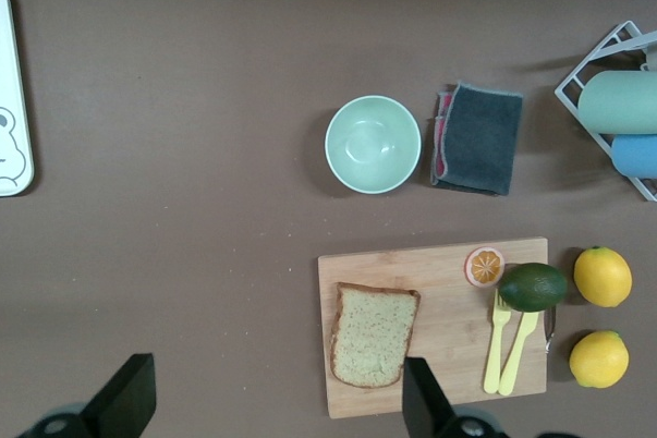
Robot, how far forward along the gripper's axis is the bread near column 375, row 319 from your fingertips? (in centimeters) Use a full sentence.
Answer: The remaining forward travel before the fingers are even with the bread near column 375, row 319 is 39.3 cm.
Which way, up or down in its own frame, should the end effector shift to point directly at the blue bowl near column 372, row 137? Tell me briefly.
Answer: The gripper should go up.
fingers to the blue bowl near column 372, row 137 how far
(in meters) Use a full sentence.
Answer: Distance from the claw tips to the blue bowl near column 372, row 137 is estimated at 0.435 m.
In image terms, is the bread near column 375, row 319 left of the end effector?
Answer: No
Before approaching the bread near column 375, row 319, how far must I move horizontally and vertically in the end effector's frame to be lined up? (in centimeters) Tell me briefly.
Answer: You'd move 10.2 cm to the right and 13.1 cm down.
